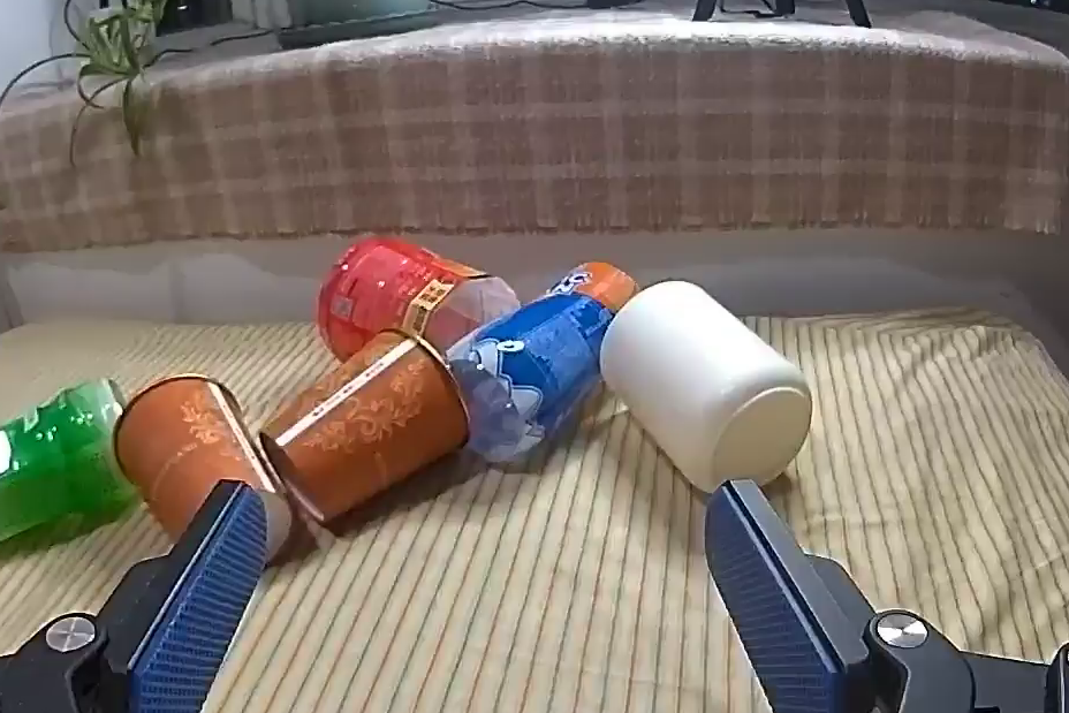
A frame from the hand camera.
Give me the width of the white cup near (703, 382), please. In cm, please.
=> about 6.9 cm
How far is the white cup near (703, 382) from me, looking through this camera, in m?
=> about 0.295 m
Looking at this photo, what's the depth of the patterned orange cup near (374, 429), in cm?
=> about 31.0 cm
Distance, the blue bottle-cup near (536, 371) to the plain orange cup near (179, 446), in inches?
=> about 6.6 in
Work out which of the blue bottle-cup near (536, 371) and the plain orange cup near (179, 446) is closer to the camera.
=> the plain orange cup
